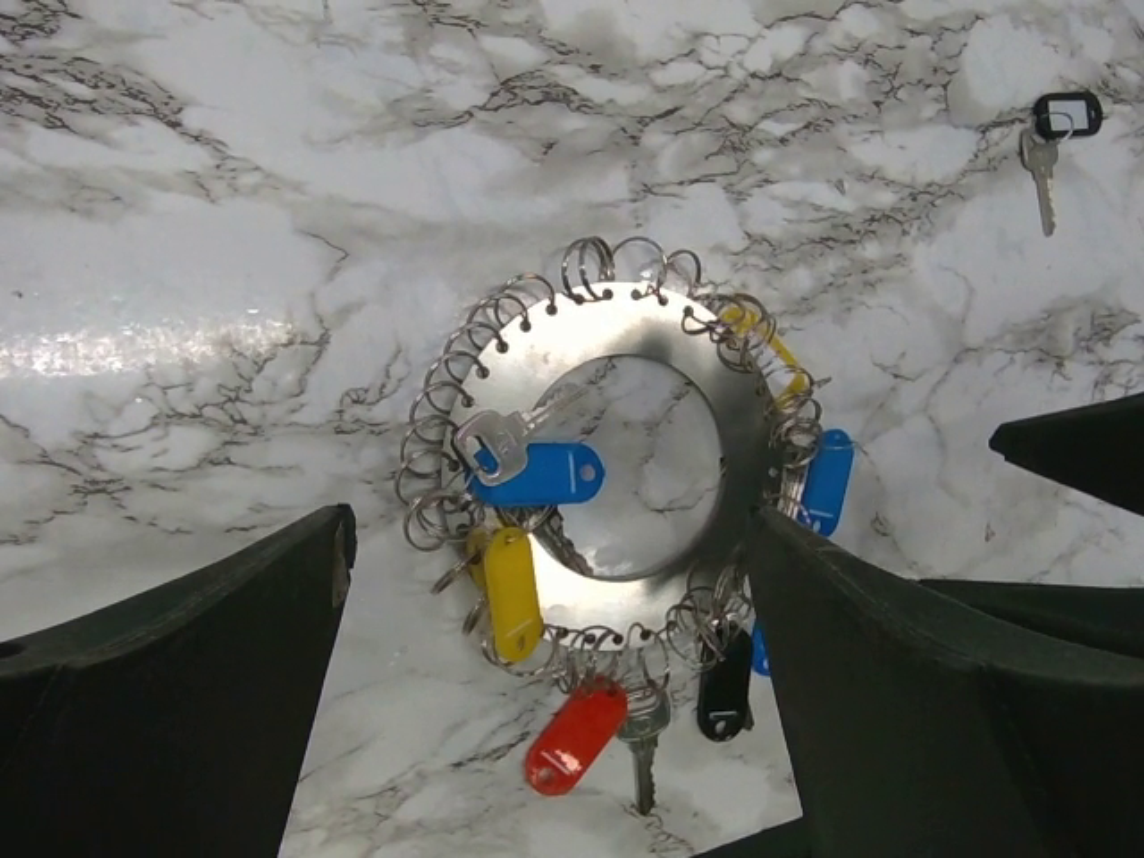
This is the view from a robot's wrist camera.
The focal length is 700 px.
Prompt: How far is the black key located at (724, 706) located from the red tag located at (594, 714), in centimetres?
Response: 5.9 cm

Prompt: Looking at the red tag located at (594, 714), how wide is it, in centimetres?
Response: 2.1 cm

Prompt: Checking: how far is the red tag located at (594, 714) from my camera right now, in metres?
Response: 0.265 m

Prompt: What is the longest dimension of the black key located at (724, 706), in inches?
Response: 1.5 in

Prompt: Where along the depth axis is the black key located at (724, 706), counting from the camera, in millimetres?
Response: 286 mm

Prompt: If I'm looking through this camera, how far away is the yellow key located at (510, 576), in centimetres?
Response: 24.0 cm

